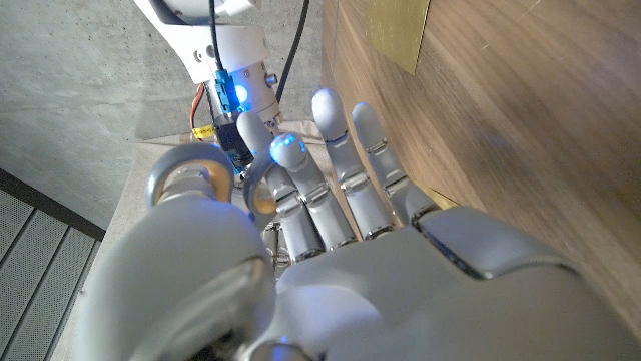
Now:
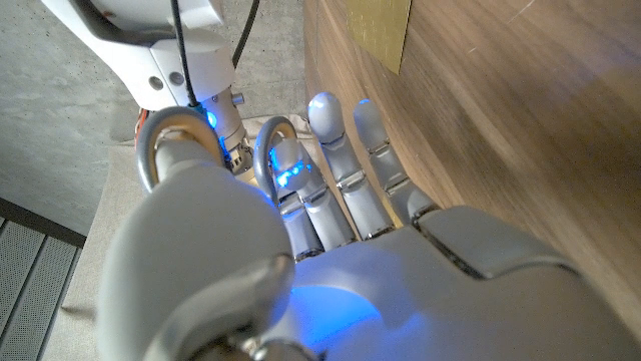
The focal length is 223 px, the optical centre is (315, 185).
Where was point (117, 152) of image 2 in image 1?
[140, 150]
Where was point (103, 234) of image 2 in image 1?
[123, 224]
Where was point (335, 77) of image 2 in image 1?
[351, 83]
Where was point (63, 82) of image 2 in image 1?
[99, 82]
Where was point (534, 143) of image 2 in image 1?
[542, 129]
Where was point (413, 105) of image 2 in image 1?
[427, 103]
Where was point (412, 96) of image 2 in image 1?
[426, 95]
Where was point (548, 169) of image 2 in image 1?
[555, 152]
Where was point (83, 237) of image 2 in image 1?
[102, 229]
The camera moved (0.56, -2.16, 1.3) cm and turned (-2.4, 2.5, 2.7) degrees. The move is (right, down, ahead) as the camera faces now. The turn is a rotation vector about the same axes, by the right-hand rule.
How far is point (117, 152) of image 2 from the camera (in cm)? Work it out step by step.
Match in image 1: (140, 150)
Lens distortion: small
Corrected for the turn = (140, 150) rotated by (2.4, -2.5, -2.7) degrees = (121, 148)
Parallax in x = 121 - 117 = 4 px, too small to triangulate
Estimated depth ≈ 94.0 cm
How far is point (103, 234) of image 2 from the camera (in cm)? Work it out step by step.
Match in image 1: (123, 224)
Lens distortion: small
Corrected for the turn = (123, 224) rotated by (2.4, -2.5, -2.7) degrees = (109, 225)
Parallax in y = 225 - 234 = -9 px, too small to triangulate
Estimated depth ≈ 75.1 cm
